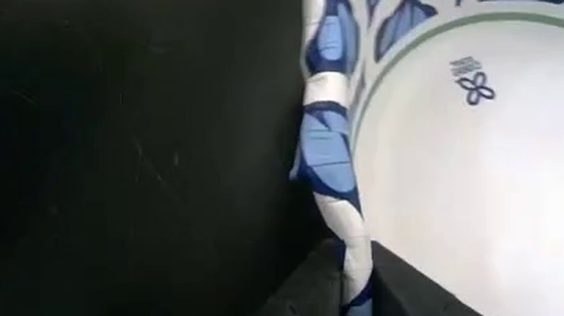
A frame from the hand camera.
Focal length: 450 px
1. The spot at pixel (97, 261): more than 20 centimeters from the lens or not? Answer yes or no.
no
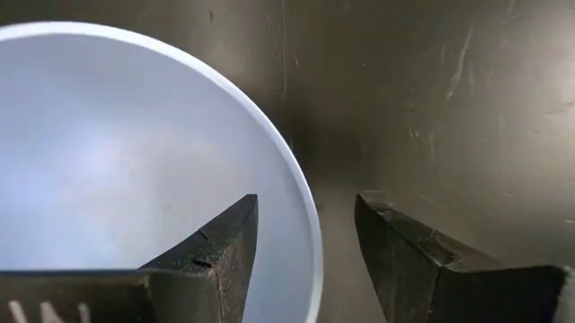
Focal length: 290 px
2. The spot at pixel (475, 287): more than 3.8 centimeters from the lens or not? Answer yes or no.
yes
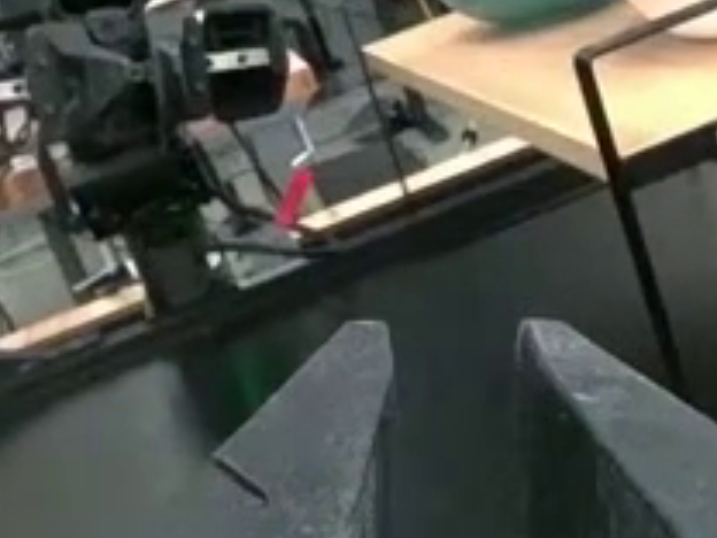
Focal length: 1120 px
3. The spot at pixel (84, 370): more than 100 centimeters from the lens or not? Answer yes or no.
no
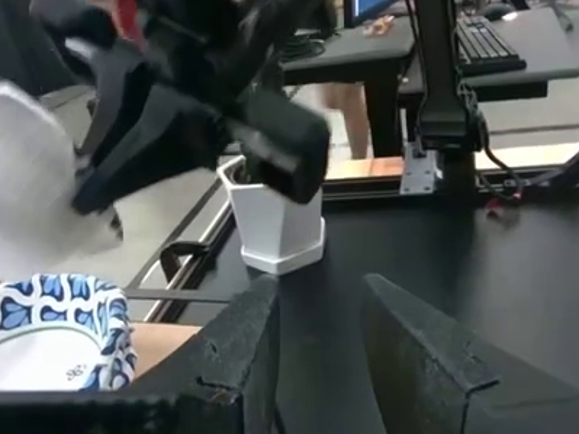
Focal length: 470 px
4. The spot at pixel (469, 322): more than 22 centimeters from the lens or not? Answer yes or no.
yes
